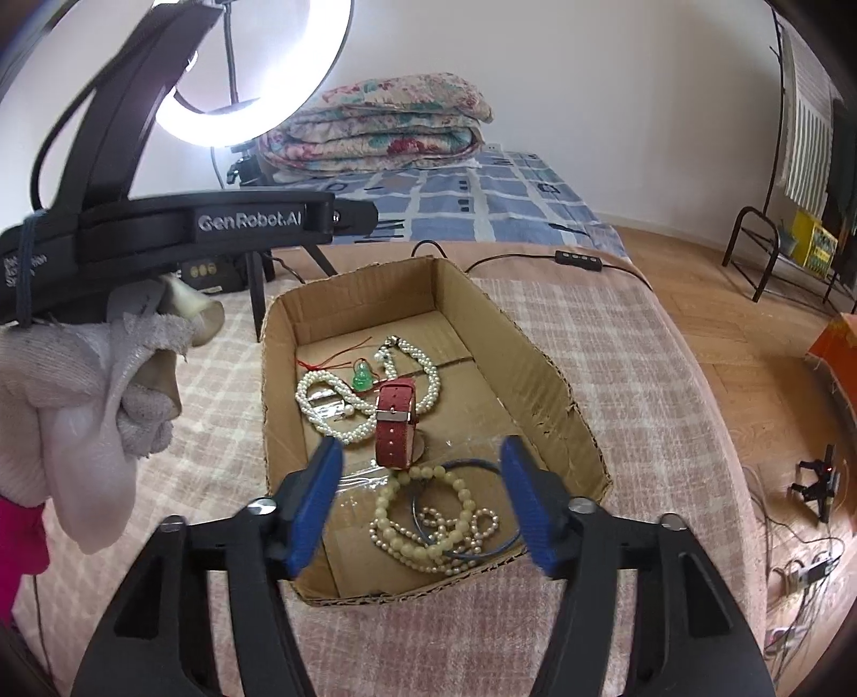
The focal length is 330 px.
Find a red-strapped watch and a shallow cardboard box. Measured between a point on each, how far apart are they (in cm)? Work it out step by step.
Red-strapped watch: at (395, 424), depth ~ 18.1 cm
Shallow cardboard box: at (515, 343), depth ~ 22.7 cm
Difference in the image plane ~ 9.3 cm
Depth difference = 22.7 - 18.1 = 4.6 cm
Distance = sqrt(difference in the image plane**2 + depth difference**2) = sqrt(9.3**2 + 4.6**2) = 10.4 cm
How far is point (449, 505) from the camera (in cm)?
18.9
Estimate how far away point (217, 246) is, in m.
0.075
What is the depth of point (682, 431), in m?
0.205
